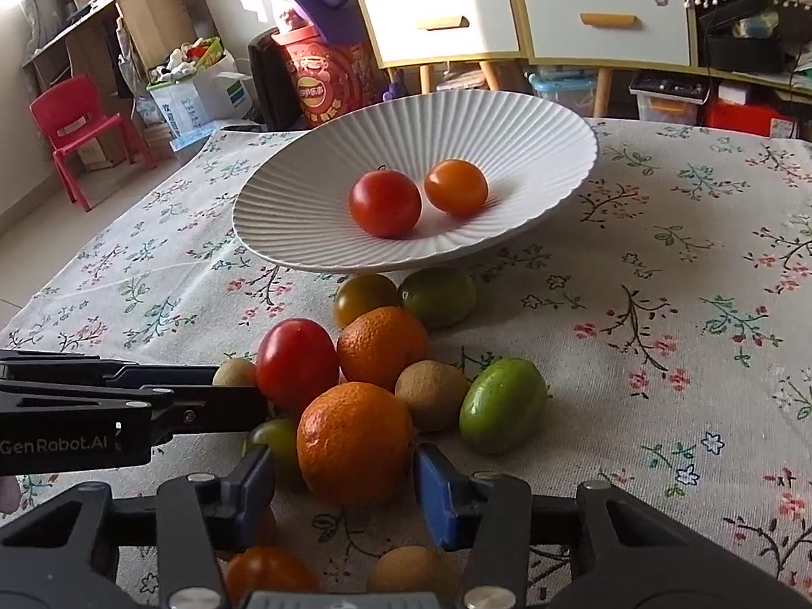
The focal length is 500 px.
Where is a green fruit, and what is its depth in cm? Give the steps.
Pixel: (504, 403)
Endpoints: (480, 453), (526, 360)
Span in pixels = sqrt((526 - 480)^2 + (453 - 360)^2) = 104 px
Actual span: about 3.5 cm
Distance = focal length * actual span / span in pixels = 500 * 3.5 / 104 = 16.8 cm
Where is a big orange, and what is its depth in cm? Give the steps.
Pixel: (356, 444)
Endpoints: (345, 507), (361, 382)
Span in pixels = sqrt((361 - 345)^2 + (507 - 382)^2) = 126 px
Actual span: about 4.1 cm
Distance = focal length * actual span / span in pixels = 500 * 4.1 / 126 = 16.3 cm
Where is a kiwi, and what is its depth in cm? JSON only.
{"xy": [410, 568], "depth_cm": 12.6}
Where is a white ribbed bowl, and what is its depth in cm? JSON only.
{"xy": [534, 152], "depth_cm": 26.0}
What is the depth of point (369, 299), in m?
0.220
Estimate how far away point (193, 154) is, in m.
1.399
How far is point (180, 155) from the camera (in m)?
1.392
